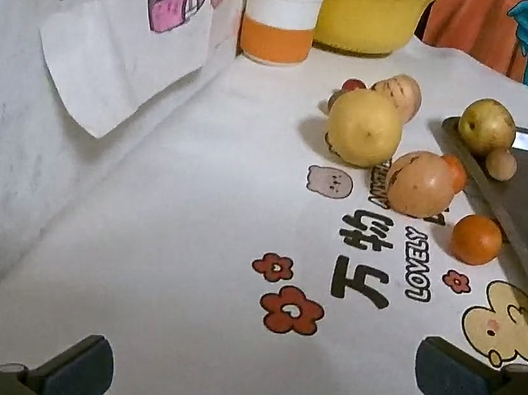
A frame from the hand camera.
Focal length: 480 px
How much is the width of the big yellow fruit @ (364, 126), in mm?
Around 53 millimetres.
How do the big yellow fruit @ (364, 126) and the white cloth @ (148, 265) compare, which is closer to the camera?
The white cloth.
